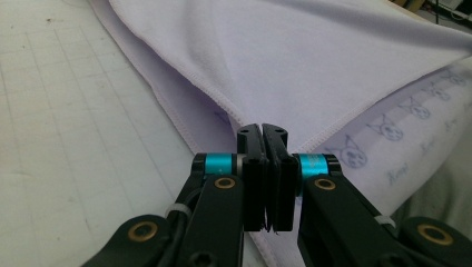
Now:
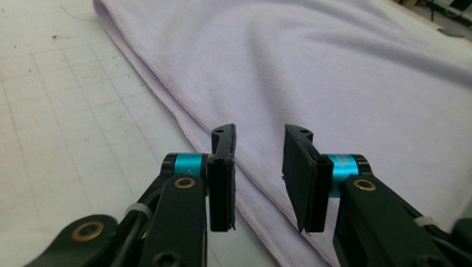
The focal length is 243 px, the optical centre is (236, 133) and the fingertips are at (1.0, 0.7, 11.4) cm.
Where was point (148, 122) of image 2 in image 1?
[127, 92]
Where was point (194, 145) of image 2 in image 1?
[165, 109]
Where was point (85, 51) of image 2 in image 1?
[75, 32]
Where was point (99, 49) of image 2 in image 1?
[89, 31]
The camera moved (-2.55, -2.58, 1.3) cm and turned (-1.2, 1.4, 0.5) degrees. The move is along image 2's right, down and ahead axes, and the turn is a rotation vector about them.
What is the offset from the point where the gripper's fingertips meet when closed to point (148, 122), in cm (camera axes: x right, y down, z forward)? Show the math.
In image 1: (127, 92)
Lens distortion: small
Without the rotation = (127, 92) rotated by (1.2, -1.4, -0.5) degrees = (119, 87)
Shift in y = 87 - 122 = -35 px
Pixels from centre = 87 - 133 = -46 px
Depth = (focal length * move down - pixels from centre * move ahead) / shift = (243 * (-2.58) - (-46) * 1.3) / (-35) = (-626.94 - (-59.8)) / (-35) = -567.14 / (-35) = 16.2 cm
Right of the camera = (x - centre x) * depth / focal length = (148 - 236) * 16.2 / 243 = -5.9 cm
Down from the camera = (y - centre y) * depth / focal length = (122 - 133) * 16.2 / 243 = -0.7 cm
Offset = (right, down, depth) - fingertips = (-5.9, -0.7, 16.2) - (1.0, 0.7, 11.4) = (-6.9, -1.4, 4.8) cm
Is that point where the fingertips would close? no
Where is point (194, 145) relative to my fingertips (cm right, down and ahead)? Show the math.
In image 1: (165, 109)
Lens distortion: small
Without the rotation = (165, 109) rotated by (1.2, -1.4, -0.5) degrees = (158, 104)
Shift in y = 104 - 145 = -41 px
Pixels from centre = 104 - 133 = -29 px
Depth = (focal length * move down - pixels from centre * move ahead) / shift = (243 * (-2.58) - (-29) * 1.3) / (-41) = (-626.94 - (-37.7)) / (-41) = -589.24 / (-41) = 14.4 cm
Right of the camera = (x - centre x) * depth / focal length = (194 - 236) * 14.4 / 243 = -2.5 cm
Down from the camera = (y - centre y) * depth / focal length = (145 - 133) * 14.4 / 243 = 0.7 cm
Offset = (right, down, depth) - fingertips = (-2.5, 0.7, 14.4) - (1.0, 0.7, 11.4) = (-3.5, 0.0, 3.0) cm
Is that point where the fingertips would close? no
